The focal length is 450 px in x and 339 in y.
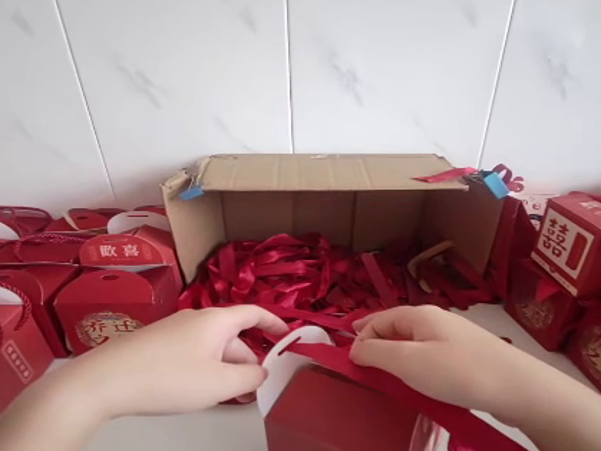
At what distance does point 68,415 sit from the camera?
178 mm

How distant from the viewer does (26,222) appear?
2.038ft

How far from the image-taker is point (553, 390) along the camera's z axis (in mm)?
188

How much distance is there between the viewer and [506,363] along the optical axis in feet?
0.65

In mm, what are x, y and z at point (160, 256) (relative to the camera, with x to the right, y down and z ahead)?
(-153, 45, 494)

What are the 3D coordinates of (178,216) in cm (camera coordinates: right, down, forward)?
(-13.8, -1.2, 51.2)

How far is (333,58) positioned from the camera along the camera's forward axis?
0.56 metres

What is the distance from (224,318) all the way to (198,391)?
0.06 m

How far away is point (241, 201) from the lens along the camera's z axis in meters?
0.65

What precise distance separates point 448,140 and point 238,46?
0.989 ft

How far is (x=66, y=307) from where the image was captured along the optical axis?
16.43 inches

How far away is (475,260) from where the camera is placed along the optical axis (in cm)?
55.9

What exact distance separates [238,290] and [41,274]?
0.691ft

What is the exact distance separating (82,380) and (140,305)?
233 mm

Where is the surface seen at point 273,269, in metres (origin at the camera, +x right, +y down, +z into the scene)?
(-0.033, 0.070, 0.539)

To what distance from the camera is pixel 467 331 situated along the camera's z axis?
0.710ft
